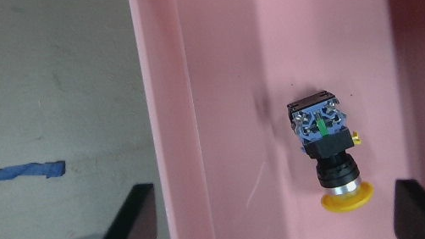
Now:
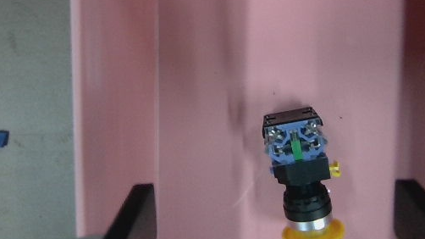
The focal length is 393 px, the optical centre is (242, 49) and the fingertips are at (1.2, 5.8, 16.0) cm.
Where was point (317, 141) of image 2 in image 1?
[337, 117]
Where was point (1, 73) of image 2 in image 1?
[50, 110]
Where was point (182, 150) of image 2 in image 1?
[222, 148]
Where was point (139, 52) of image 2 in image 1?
[176, 69]
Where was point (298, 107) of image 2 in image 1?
[314, 92]
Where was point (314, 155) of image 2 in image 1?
[337, 129]
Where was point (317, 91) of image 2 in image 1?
[328, 77]
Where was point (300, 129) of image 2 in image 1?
[322, 109]
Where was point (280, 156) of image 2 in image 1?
[309, 135]
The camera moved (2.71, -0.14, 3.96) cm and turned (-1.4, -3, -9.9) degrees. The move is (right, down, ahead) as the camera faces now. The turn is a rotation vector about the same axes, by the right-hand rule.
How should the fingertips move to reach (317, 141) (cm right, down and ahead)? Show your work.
Match in image 1: (337, 117)
Lens distortion: small
With the camera's turn undone = (337, 117) rotated by (1.4, 3, 9.9) degrees = (346, 125)
Parallax in x = 346 - 317 = 29 px
Pixels from centre = 346 - 242 = 104 px
Depth = (focal length * move right - pixels from centre * move ahead) / parallax = (393 * 2.71 - 104 * 3.96) / 29 = (1065.03 - 411.84) / 29 = 653.19 / 29 = 22.5 cm
Right of the camera = (x - centre x) * depth / focal length = (317 - 242) * 22.5 / 393 = 4.3 cm
Down from the camera = (y - centre y) * depth / focal length = (141 - 49) * 22.5 / 393 = 5.3 cm
From the fingertips = (right, down, depth) - fingertips = (4.3, 5.3, 22.5) - (1.2, 5.8, 16.0) = (3.1, -0.5, 6.5) cm
Between the fingers? no
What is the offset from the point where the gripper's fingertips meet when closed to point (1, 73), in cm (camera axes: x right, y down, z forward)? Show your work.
Match in image 1: (50, 110)
Lens distortion: small
With the camera's turn undone = (50, 110) rotated by (1.4, 3, 9.9) degrees = (69, 68)
Parallax in x = 69 - 1 = 68 px
Pixels from centre = 69 - 242 = -173 px
Depth = (focal length * move right - pixels from centre * move ahead) / parallax = (393 * 2.71 - (-173) * 3.96) / 68 = (1065.03 - (-685.08)) / 68 = 1750.11 / 68 = 25.7 cm
Right of the camera = (x - centre x) * depth / focal length = (1 - 242) * 25.7 / 393 = -15.8 cm
Down from the camera = (y - centre y) * depth / focal length = (73 - 49) * 25.7 / 393 = 1.6 cm
From the fingertips = (right, down, depth) - fingertips = (-15.8, 1.6, 25.7) - (1.2, 5.8, 16.0) = (-17.0, -4.2, 9.7) cm
Between the fingers? no
